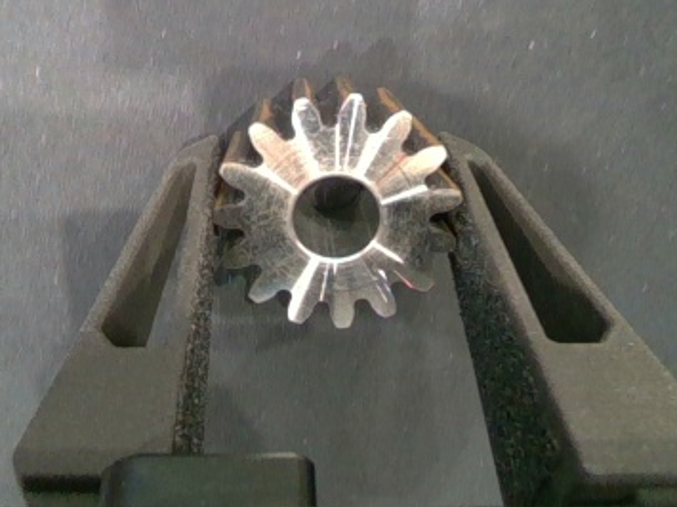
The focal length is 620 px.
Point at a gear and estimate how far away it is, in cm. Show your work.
Location: (311, 229)
Edges: (221, 192), (436, 213)
Size in the image = √((436 − 221)² + (213 − 192)²) = 216 px
Physical size ≈ 3.6 cm
Depth = focal length × physical size / size in the image = 620 × 3.6 / 216 = 10.3 cm
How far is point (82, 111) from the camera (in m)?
0.126
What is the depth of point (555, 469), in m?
0.067
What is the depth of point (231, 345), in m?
0.141
